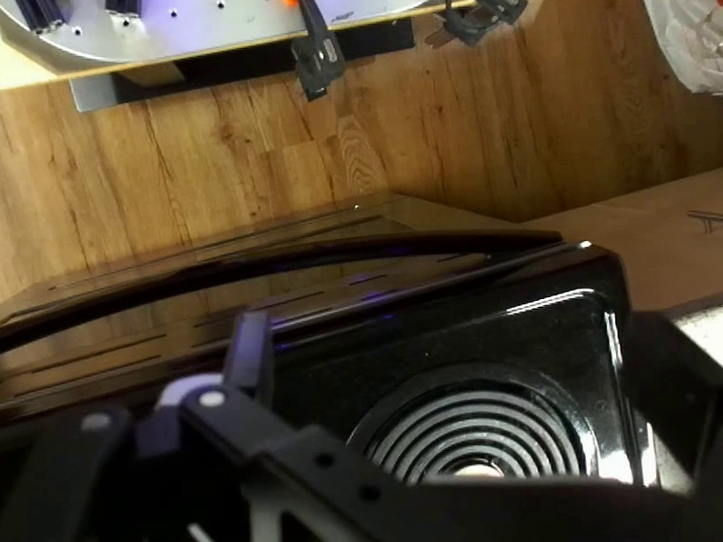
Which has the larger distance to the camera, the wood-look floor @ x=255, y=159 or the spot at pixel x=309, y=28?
wood-look floor @ x=255, y=159
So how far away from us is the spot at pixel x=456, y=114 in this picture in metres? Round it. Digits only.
1.4
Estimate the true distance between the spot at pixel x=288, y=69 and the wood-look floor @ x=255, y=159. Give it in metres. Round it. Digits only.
0.2
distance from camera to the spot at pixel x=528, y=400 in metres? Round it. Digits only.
0.6
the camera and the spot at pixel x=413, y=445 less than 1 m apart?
yes
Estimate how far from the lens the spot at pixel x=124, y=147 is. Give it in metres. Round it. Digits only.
1.3
